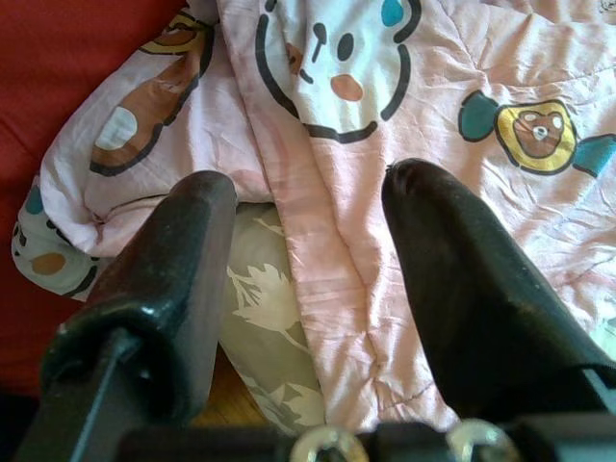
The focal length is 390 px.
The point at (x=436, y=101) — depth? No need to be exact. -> 35 centimeters
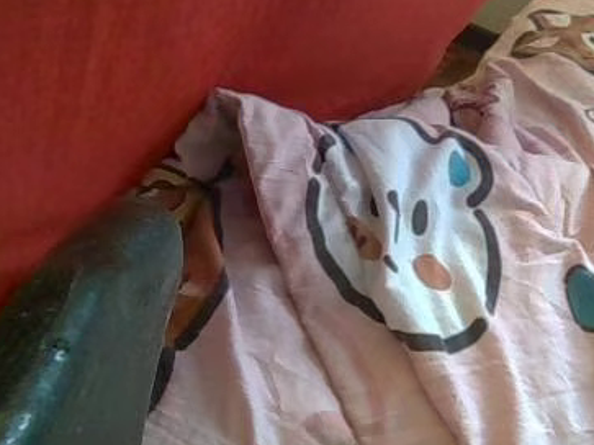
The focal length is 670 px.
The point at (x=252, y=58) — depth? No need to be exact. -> 40 centimeters
